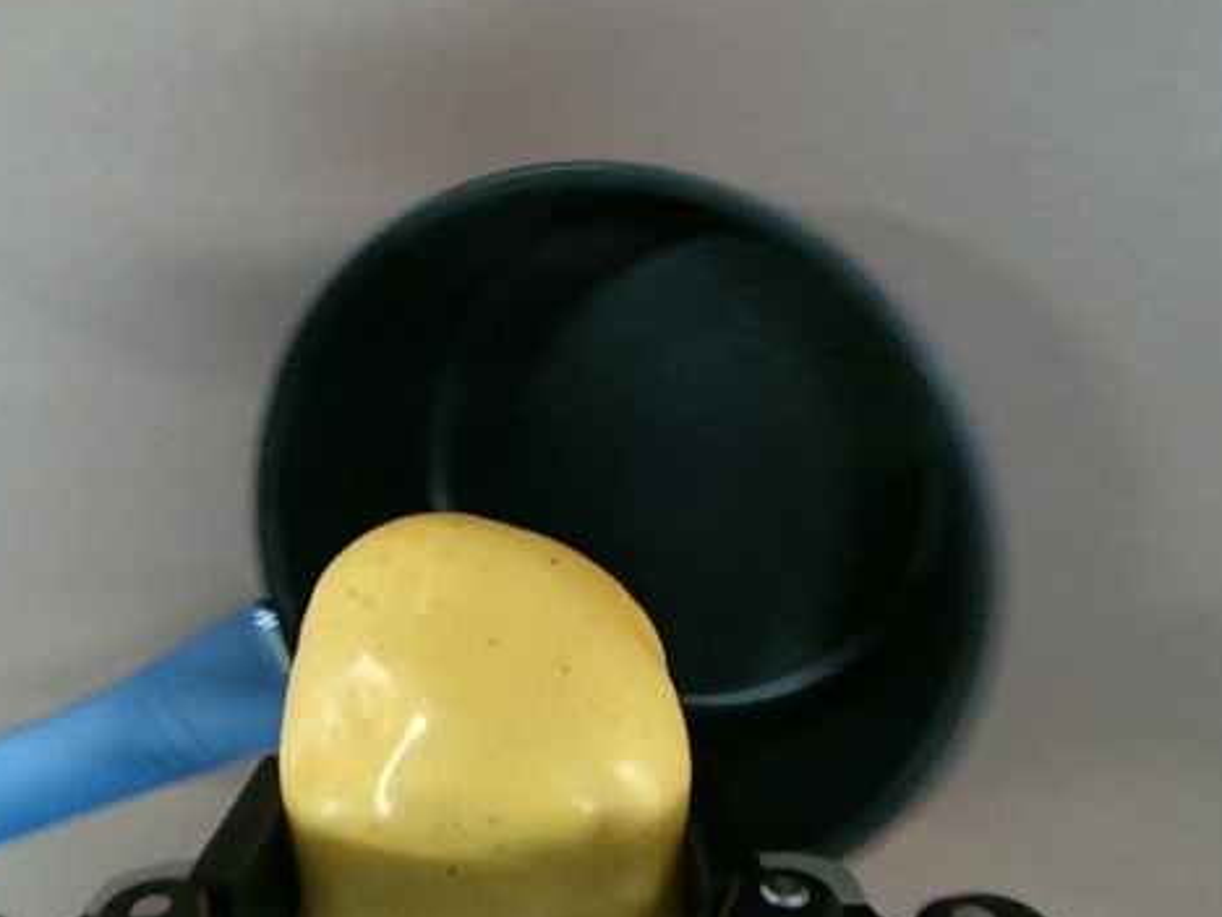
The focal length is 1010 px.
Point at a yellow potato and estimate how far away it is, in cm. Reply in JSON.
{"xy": [484, 753], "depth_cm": 12.7}
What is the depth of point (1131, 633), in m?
0.264
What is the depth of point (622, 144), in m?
0.284
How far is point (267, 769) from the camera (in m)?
0.148
